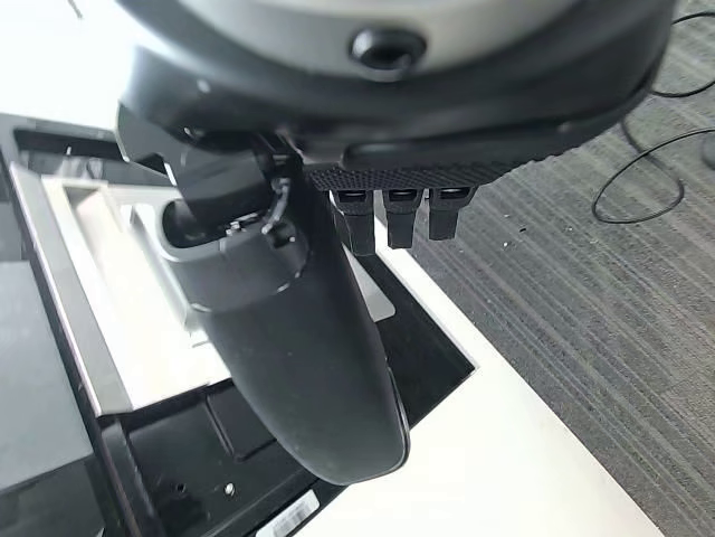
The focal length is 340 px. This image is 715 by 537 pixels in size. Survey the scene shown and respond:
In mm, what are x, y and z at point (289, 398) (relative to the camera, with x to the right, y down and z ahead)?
(-16, 28, 81)

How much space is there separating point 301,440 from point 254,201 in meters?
0.061

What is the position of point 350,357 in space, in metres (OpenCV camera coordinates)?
(-0.002, 0.018, 0.080)

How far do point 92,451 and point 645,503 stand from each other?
2.601 feet

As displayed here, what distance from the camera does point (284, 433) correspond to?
8.7 cm

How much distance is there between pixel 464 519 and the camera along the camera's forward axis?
1.189 feet

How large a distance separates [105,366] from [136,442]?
0.237 feet

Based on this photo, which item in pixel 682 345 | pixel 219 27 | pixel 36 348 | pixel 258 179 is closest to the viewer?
pixel 219 27

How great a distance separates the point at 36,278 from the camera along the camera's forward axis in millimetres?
307

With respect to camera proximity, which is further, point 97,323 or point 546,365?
point 546,365

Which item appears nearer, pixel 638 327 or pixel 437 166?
pixel 437 166

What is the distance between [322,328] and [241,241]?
2.5 cm

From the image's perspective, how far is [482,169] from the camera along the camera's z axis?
7.0 cm

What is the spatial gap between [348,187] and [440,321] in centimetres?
57.6

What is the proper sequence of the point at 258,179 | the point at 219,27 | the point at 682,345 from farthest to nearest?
the point at 682,345
the point at 258,179
the point at 219,27

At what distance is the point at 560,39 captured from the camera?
39mm

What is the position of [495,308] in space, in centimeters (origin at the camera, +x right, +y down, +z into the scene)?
(28.4, 5.7, 69.8)

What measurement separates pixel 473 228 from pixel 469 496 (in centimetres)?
49.7

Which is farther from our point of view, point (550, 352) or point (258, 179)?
point (550, 352)

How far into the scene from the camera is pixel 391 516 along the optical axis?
326 mm

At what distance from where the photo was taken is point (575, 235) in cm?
61.4

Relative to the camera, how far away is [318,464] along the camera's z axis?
9.7cm

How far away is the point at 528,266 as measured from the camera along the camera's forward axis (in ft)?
2.156
